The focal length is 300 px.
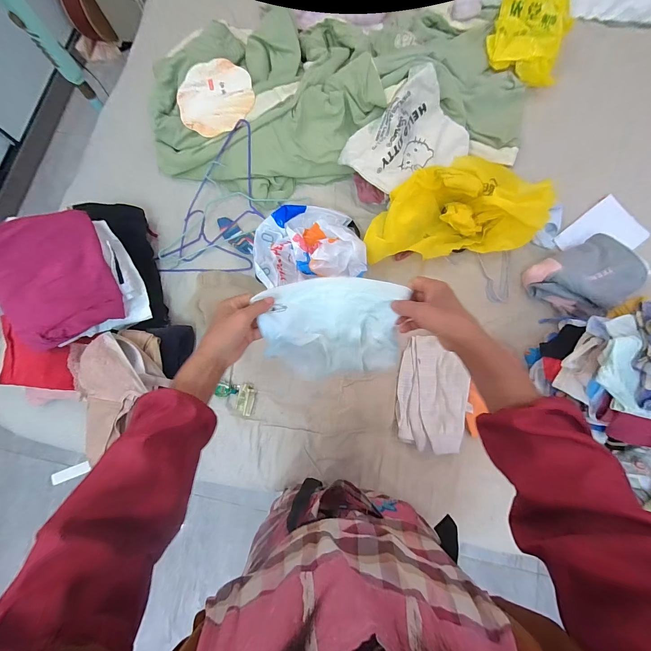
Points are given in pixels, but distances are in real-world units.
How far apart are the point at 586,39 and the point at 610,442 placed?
131.1 centimetres

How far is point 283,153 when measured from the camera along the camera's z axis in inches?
31.50

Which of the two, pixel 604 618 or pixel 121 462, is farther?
pixel 121 462

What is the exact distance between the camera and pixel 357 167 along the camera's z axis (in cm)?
73.4

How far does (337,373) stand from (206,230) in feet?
1.796

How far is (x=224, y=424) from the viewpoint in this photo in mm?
710

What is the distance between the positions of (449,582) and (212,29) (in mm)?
1340

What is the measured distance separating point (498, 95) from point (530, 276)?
578 millimetres

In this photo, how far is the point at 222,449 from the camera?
0.712 metres

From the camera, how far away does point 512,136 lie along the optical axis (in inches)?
31.40

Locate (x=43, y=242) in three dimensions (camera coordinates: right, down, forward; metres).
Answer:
(-0.579, -0.171, 0.608)

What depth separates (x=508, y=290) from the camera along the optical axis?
0.741 m

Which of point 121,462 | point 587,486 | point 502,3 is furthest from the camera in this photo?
point 502,3

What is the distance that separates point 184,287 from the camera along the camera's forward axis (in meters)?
0.791

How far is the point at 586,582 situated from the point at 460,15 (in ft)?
4.444

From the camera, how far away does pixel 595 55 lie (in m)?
1.000

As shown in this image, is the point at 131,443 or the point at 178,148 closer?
the point at 131,443

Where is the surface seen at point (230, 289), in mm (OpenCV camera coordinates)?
(-235, -89, 735)

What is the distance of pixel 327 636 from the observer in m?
0.160

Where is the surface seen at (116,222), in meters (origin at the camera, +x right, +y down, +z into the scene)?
(-0.543, -0.267, 0.768)

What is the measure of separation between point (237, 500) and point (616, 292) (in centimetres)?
145.3

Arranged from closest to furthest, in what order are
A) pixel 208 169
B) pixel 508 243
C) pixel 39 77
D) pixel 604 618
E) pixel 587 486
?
pixel 604 618 < pixel 587 486 < pixel 508 243 < pixel 208 169 < pixel 39 77

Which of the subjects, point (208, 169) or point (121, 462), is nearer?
point (121, 462)
